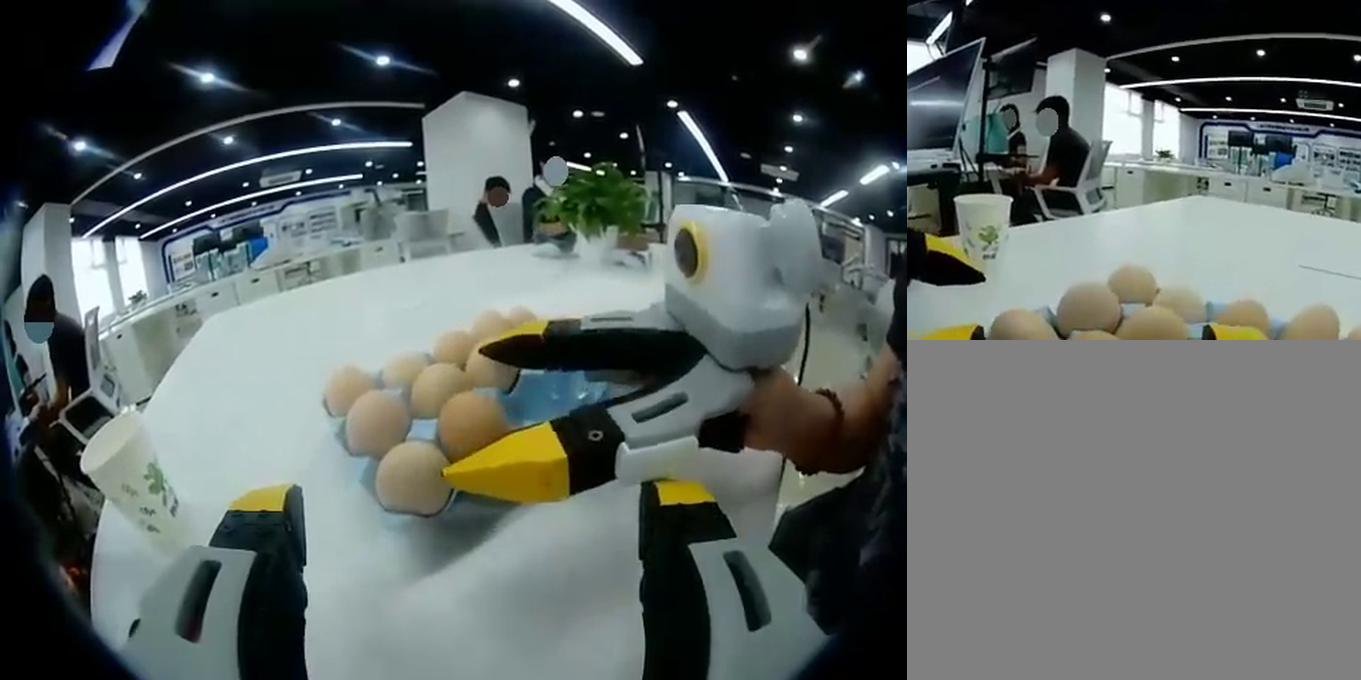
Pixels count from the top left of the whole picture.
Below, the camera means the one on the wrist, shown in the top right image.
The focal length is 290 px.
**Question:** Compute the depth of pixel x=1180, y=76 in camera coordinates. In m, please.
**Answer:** 5.47

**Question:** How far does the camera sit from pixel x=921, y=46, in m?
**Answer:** 3.21

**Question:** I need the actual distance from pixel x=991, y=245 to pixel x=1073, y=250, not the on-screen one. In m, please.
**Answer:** 0.14

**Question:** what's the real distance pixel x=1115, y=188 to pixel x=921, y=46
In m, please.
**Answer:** 3.73

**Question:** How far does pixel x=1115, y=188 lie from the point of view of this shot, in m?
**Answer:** 3.48

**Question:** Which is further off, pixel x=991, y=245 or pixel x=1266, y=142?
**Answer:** pixel x=1266, y=142

